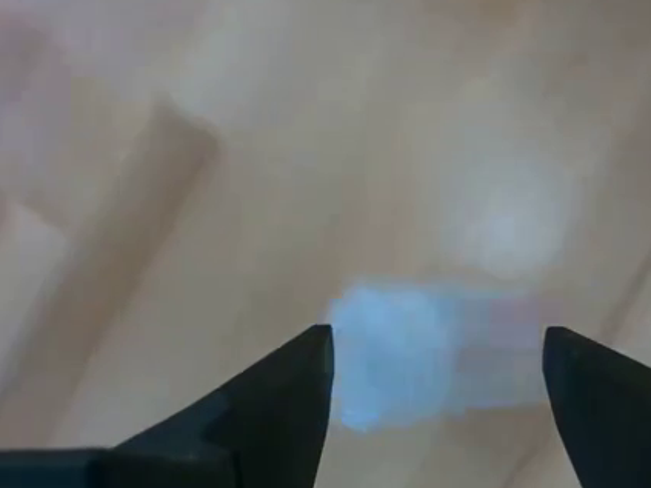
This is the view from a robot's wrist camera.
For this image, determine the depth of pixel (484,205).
approximately 14.9 centimeters
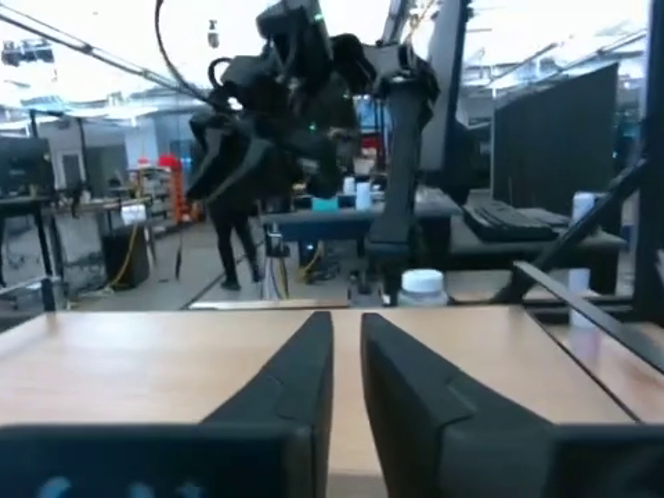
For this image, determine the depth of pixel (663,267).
approximately 65.1 centimeters
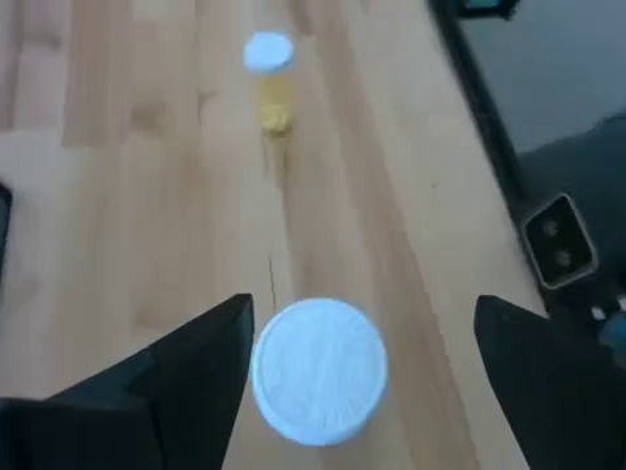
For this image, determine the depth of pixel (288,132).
approximately 27.9 centimeters
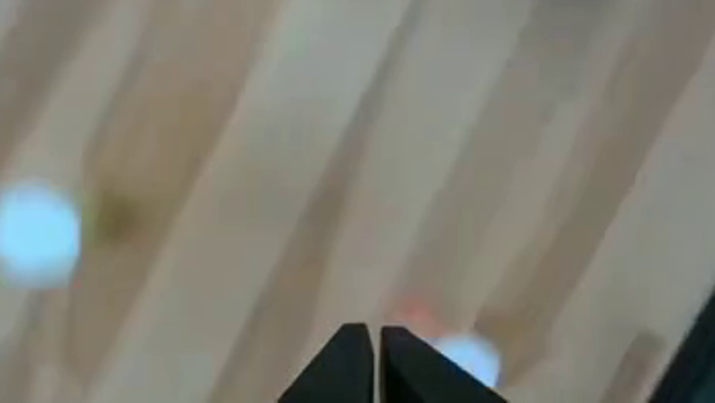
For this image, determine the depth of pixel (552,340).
approximately 29.7 centimeters
